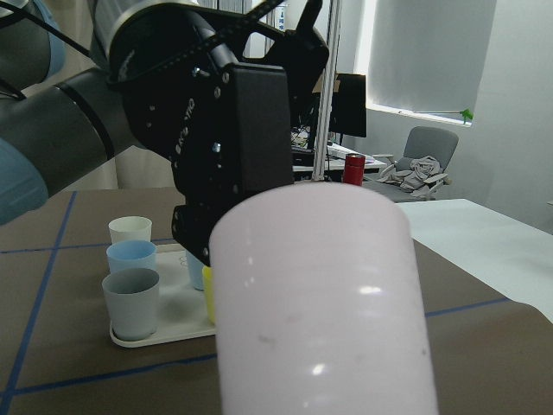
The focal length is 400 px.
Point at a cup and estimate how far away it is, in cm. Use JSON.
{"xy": [139, 297], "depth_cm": 53.6}
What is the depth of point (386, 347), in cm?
12.4
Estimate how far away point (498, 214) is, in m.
1.526
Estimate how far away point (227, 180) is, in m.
0.216
